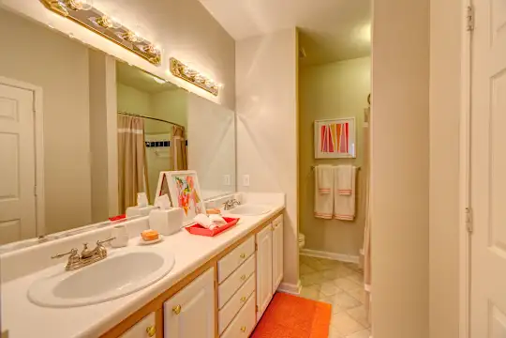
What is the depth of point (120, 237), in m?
1.10
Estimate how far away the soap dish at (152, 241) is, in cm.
115.0
